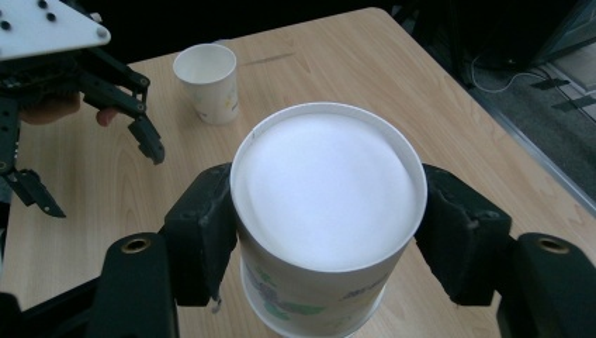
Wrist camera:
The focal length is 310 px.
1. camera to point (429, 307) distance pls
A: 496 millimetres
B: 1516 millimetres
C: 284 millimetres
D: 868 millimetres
C
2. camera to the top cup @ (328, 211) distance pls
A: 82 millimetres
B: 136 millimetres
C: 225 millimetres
A
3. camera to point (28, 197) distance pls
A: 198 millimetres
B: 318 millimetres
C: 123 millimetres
A
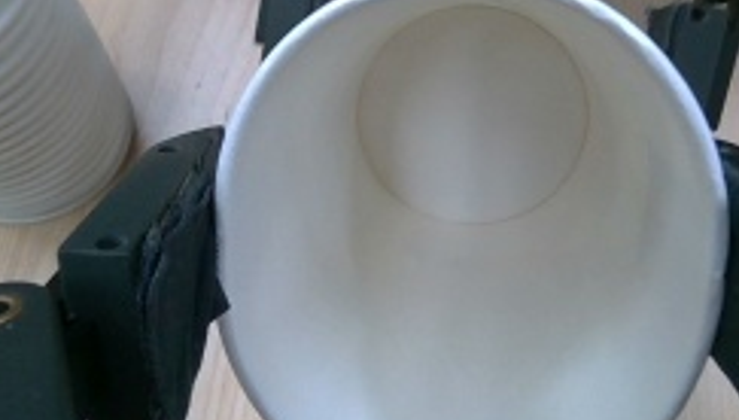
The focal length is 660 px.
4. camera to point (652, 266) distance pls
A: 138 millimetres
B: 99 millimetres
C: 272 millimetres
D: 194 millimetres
B
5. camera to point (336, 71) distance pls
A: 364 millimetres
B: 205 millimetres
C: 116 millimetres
C
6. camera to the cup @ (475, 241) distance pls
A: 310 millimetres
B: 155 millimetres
B
